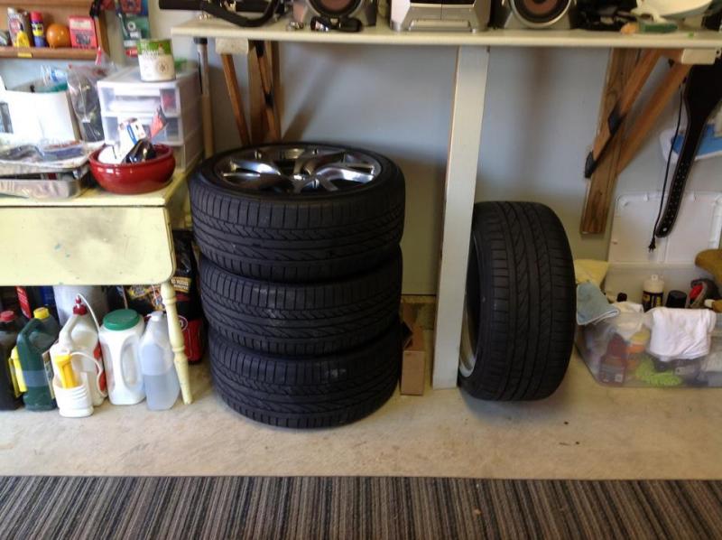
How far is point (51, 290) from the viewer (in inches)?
86.4

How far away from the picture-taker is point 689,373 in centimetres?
219

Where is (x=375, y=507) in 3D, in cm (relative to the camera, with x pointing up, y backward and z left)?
(-63, -172, -4)

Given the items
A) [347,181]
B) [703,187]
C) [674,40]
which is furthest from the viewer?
[703,187]

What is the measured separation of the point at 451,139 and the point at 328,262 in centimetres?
50

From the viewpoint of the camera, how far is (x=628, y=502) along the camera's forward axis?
1.74 m

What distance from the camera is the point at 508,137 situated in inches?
91.7

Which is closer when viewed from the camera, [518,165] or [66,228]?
[66,228]

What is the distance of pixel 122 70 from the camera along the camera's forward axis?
6.98 feet

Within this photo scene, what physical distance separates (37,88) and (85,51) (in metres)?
0.19

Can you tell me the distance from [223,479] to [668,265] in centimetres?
183

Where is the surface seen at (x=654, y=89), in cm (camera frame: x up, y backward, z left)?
(62, -225, -102)

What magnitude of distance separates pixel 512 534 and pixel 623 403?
2.33ft

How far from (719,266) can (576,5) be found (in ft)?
3.96

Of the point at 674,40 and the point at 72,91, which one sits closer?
the point at 674,40

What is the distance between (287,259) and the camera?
5.63 feet

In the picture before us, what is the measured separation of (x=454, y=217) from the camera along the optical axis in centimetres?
193

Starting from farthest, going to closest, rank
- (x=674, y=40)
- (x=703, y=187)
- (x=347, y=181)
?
(x=703, y=187)
(x=347, y=181)
(x=674, y=40)

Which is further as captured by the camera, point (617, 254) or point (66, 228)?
point (617, 254)

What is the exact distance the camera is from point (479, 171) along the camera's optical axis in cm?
239

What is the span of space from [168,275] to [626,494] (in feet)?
4.62

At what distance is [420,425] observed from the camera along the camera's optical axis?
2014 mm

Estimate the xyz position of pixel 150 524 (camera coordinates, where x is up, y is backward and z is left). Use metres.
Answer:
(-0.65, -1.66, 0.54)
